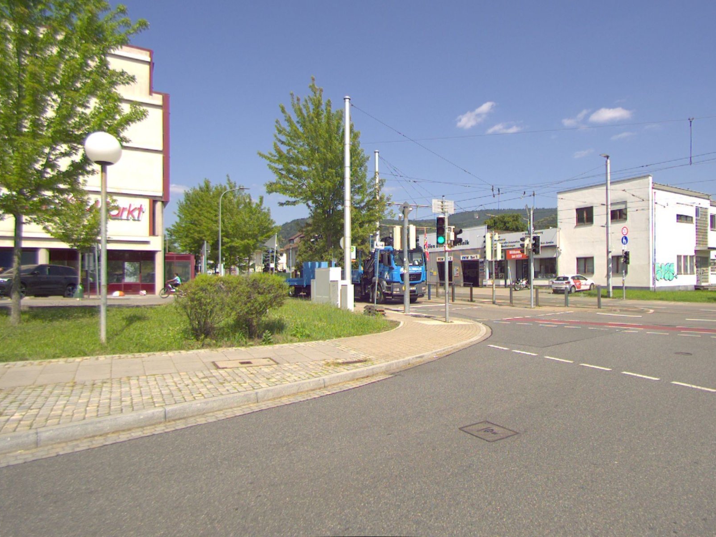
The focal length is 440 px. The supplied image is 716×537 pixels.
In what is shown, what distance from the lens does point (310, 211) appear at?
25.7 meters

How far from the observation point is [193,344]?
806 centimetres

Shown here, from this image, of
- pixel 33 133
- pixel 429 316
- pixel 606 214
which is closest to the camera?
pixel 33 133

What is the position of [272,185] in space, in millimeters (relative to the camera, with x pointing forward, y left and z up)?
(23345, 4465, 4166)

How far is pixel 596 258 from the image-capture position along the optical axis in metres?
37.3

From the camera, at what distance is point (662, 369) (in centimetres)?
685

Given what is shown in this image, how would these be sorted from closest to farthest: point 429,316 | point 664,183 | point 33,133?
point 33,133 < point 429,316 < point 664,183

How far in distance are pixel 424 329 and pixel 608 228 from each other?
32.6 m

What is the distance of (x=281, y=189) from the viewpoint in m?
23.3

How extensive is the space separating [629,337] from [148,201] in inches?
1360

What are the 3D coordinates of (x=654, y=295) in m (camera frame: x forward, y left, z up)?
(27.88, -19.16, -1.65)

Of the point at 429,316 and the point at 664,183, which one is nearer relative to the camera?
the point at 429,316

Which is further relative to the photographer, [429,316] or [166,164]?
[166,164]

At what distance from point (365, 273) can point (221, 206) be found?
22679 mm

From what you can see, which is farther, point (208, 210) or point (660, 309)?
point (208, 210)

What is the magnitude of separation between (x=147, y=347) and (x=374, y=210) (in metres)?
17.6

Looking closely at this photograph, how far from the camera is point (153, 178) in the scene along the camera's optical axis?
3548 cm

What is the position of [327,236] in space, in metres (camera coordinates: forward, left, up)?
(24.03, 1.67, 1.68)

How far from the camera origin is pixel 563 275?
3505 centimetres

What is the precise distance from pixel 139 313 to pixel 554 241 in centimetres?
3872

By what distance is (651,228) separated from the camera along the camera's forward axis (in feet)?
113

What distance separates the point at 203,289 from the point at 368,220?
15.8m

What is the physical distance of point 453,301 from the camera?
72.5 feet
